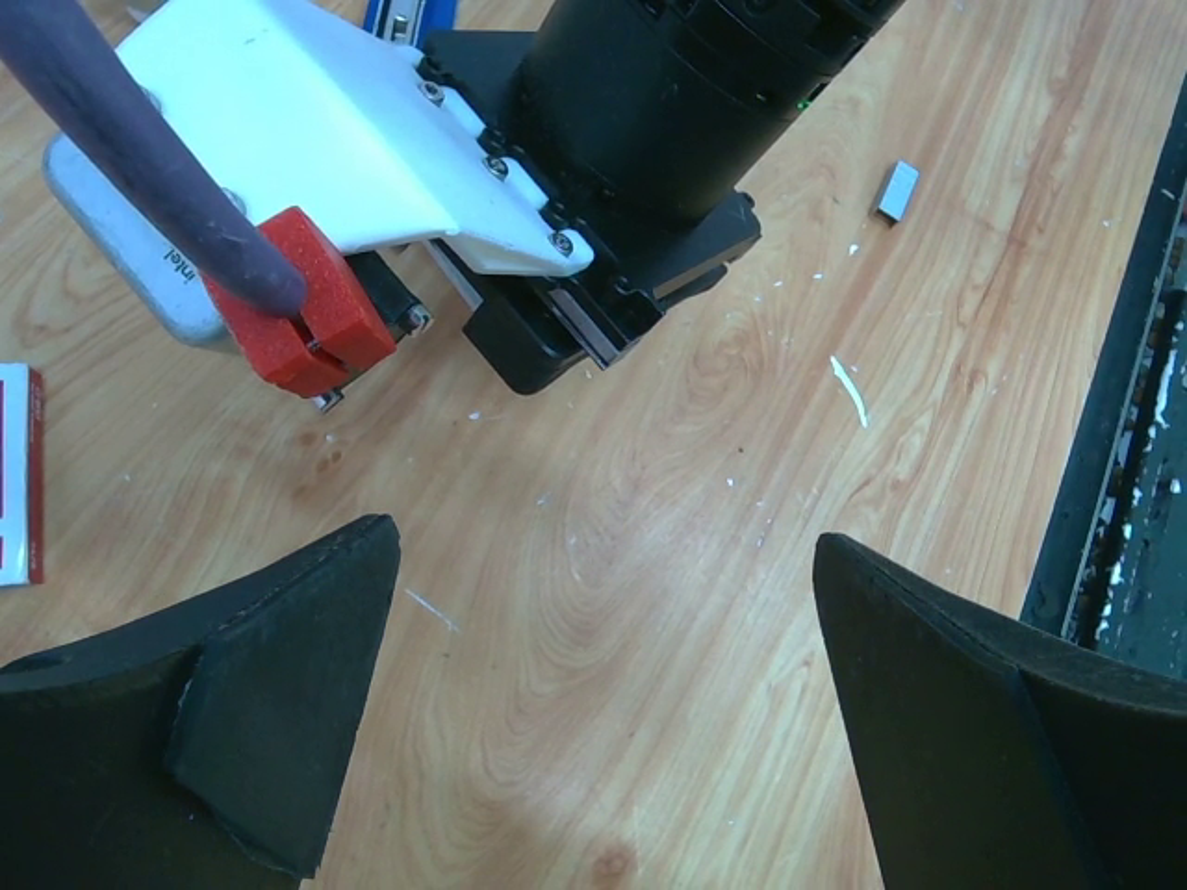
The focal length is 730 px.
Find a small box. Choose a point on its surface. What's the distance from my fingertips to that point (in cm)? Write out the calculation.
Where the fingertips would meet: at (601, 542), depth ≈ 14.9 cm
Small box: at (23, 416), depth ≈ 21.9 cm
Ahead = object depth - fingertip depth = 21.9 - 14.9 = 7.0 cm
Right of the fingertips ≈ -17.7 cm
Down from the fingertips ≈ -2.9 cm
Total distance = sqrt(ahead^2 + right^2 + down^2) = sqrt(7.0^2 + (-17.7)^2 + (-2.9)^2) = 19.3 cm
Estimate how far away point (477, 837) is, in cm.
23.1
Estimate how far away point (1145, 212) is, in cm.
40.9
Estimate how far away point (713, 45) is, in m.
0.13
